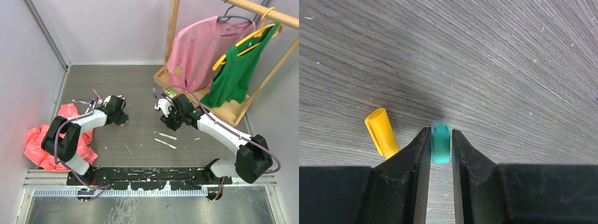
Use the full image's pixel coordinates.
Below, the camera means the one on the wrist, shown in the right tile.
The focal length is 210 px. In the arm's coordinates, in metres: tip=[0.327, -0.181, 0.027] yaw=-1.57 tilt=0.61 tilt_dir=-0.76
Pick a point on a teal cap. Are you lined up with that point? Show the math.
Teal cap: at (441, 144)
Going straight down, the gripper lands at: (440, 132)
Error right in the picture ≈ -0.004 m
Error up in the picture ≈ -0.002 m
Picture right, in the arm's axes = (cos(yaw), sin(yaw)) = (cos(-1.57), sin(-1.57)) = (0.001, -1.000)
Picture up, in the arm's axes = (-sin(yaw), cos(yaw)) = (1.000, 0.001)
Move = error right × picture right + error up × picture up = -0.004 × (0.001, -1.000) + (-0.002) × (1.000, 0.001) = (-0.002, 0.004) m
Goal = tip + move = (0.327, -0.181) + (-0.002, 0.004) = (0.325, -0.177) m
Length of the move = √((-0.002)² + 0.004²) = 0.004 m
Lined up (within 0.02 m)? 0.004 < 0.02, so yes
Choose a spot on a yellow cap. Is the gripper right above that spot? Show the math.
Yellow cap: at (381, 132)
Going straight down, the gripper lands at: (440, 132)
Error right in the picture ≈ -0.040 m
Error up in the picture ≈ 0.010 m
Picture right, in the arm's axes = (cos(yaw), sin(yaw)) = (cos(-1.57), sin(-1.57)) = (0.001, -1.000)
Picture up, in the arm's axes = (-sin(yaw), cos(yaw)) = (1.000, 0.001)
Move = error right × picture right + error up × picture up = -0.040 × (0.001, -1.000) + 0.010 × (1.000, 0.001) = (0.010, 0.040) m
Goal = tip + move = (0.327, -0.181) + (0.010, 0.040) = (0.337, -0.141) m
Length of the move = √(0.010² + 0.040²) = 0.041 m
Lined up (within 0.02 m)? 0.041 ≥ 0.02, so no
